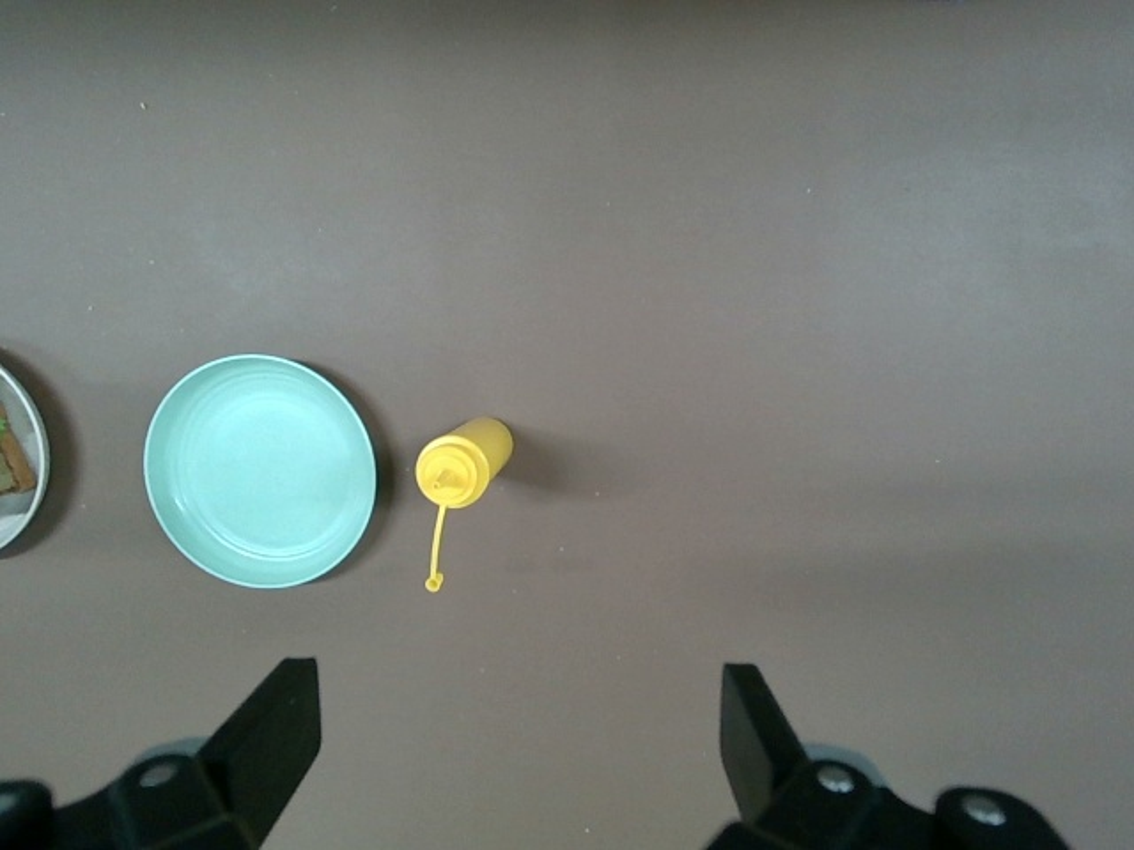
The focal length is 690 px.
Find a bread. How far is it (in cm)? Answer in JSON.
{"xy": [18, 477], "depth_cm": 58.7}
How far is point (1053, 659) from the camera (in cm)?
57.8
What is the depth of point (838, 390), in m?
0.558
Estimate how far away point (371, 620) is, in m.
0.605
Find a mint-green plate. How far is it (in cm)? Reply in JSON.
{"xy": [261, 473], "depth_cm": 58.6}
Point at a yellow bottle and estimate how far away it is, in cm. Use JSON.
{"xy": [458, 464], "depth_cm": 43.2}
